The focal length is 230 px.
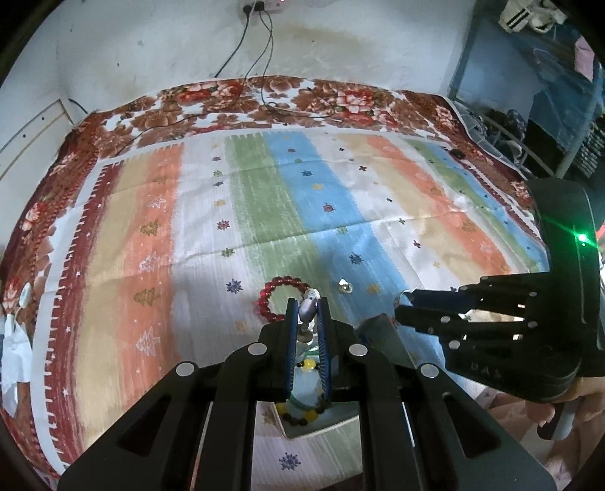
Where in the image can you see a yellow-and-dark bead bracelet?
(303, 410)

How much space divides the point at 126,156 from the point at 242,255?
0.52 metres

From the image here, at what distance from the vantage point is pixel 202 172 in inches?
17.84

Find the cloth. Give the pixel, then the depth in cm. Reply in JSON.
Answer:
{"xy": [264, 212], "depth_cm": 39.9}

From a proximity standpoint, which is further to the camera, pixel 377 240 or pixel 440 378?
pixel 377 240

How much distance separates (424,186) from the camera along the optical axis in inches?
21.21

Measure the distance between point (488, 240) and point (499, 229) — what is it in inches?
4.30

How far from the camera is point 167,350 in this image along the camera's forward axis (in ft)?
0.74

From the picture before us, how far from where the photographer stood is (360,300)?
0.32 metres

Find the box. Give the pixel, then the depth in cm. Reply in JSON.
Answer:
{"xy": [378, 332], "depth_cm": 23.7}

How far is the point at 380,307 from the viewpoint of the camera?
12.25 inches

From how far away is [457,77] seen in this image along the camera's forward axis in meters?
0.92

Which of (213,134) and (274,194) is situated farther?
(213,134)

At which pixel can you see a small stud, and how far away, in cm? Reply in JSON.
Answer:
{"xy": [344, 286], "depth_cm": 32.8}

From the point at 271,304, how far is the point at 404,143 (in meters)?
0.73

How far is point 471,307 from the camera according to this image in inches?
5.74

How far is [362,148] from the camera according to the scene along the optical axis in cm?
61.9

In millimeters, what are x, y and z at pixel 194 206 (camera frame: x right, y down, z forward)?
(-204, -78, 386)

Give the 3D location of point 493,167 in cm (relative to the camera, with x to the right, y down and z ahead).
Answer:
(87.9, -38.3, 77.8)

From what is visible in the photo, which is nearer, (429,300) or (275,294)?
(429,300)

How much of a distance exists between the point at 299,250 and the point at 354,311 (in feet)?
0.41
